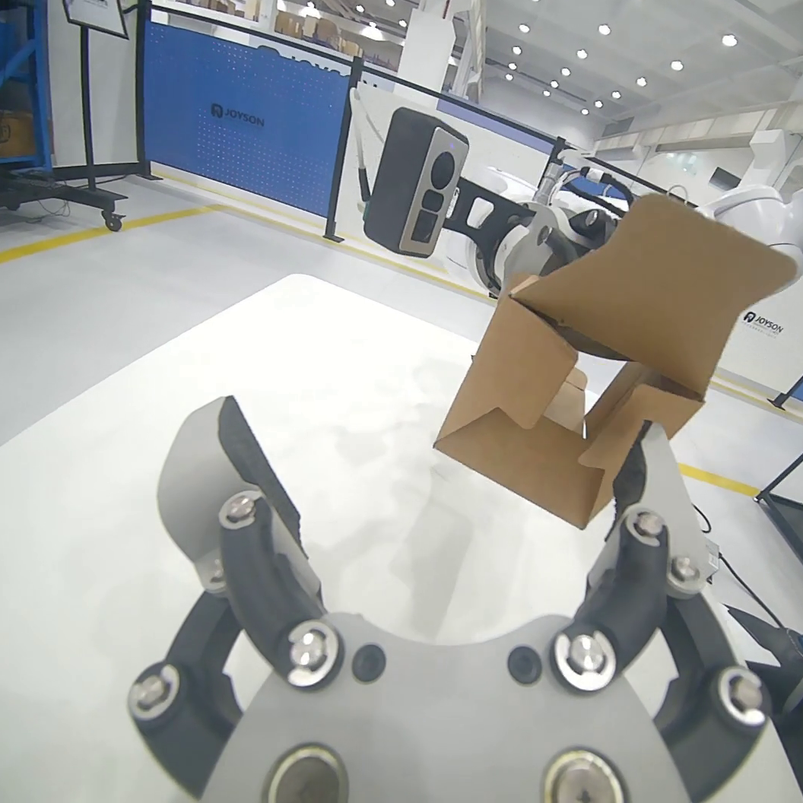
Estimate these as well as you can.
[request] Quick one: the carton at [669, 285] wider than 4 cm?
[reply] yep
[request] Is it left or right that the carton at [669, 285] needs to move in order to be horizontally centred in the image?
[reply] left
